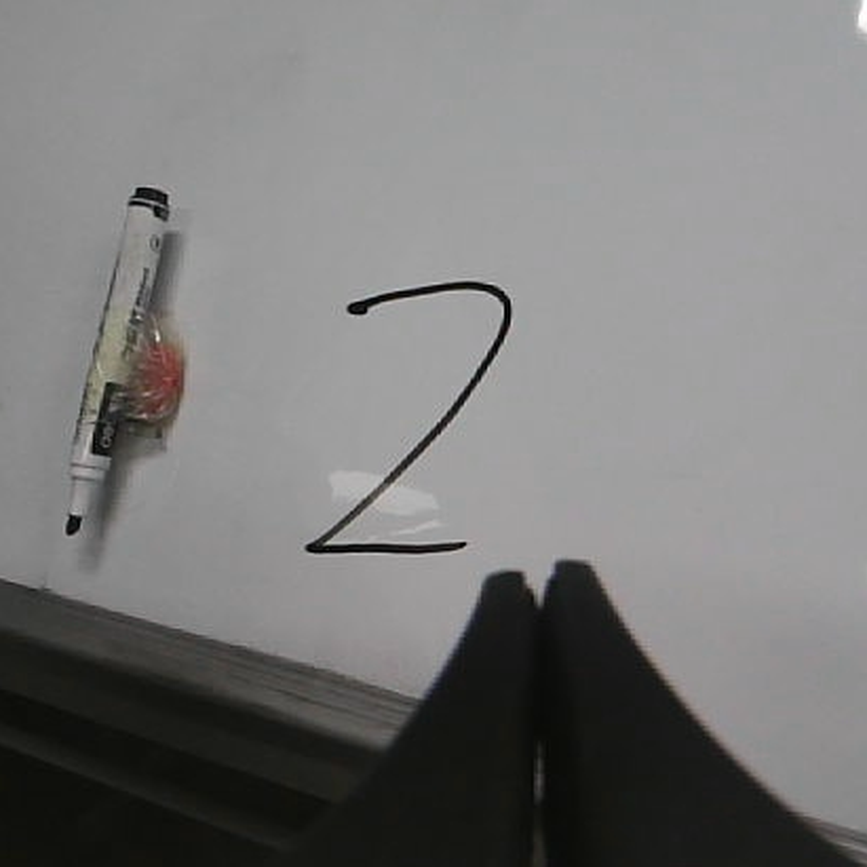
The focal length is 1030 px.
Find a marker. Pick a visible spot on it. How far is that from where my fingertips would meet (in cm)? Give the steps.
Where the fingertips would meet: at (548, 644), depth: about 11.7 cm
Marker: at (146, 212), depth: about 41.4 cm
Ahead = object depth - fingertip depth = 41.4 - 11.7 = 29.7 cm
Right of the fingertips: about -15.8 cm
Down from the fingertips: about -9.2 cm
Total distance = sqrt(ahead^2 + right^2 + down^2) = sqrt(29.7^2 + (-15.8)^2 + (-9.2)^2) = 34.9 cm
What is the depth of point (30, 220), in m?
0.48
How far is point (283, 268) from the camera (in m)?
0.41
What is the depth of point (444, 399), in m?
0.37
